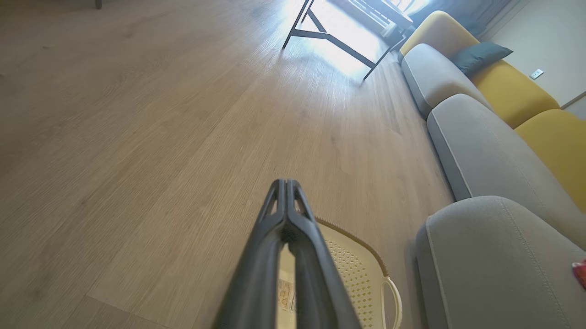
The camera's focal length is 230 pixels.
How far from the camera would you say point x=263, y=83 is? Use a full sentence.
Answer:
Measured from the camera, point x=263, y=83 is 100.7 centimeters away.
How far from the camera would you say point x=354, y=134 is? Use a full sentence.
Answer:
Measured from the camera, point x=354, y=134 is 110.8 centimeters away.
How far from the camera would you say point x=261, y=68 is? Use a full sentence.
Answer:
Measured from the camera, point x=261, y=68 is 107.9 centimeters away.
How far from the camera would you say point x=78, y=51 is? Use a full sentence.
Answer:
Measured from the camera, point x=78, y=51 is 66.1 centimeters away.
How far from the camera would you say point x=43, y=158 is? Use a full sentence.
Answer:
Measured from the camera, point x=43, y=158 is 45.1 centimeters away.
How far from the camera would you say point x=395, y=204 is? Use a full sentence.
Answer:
Measured from the camera, point x=395, y=204 is 91.2 centimeters away.
